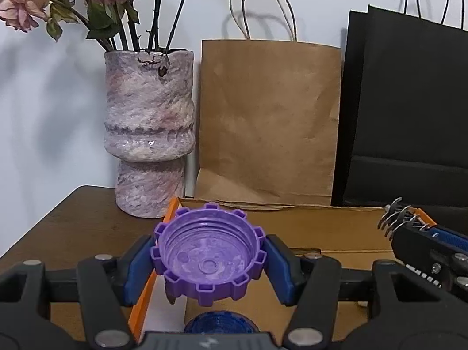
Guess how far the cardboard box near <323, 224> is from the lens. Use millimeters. Looks like 404 millimeters.
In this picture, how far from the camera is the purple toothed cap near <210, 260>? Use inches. Its depth is about 5.7 inches.
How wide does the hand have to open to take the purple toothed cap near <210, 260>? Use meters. I'd estimate 0.048 meters.
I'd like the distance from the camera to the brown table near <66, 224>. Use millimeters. Estimated at 448 millimeters.
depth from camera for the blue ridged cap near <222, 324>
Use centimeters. Estimated at 26.0 centimeters.
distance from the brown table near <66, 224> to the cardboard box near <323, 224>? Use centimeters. roughly 35.9 centimeters
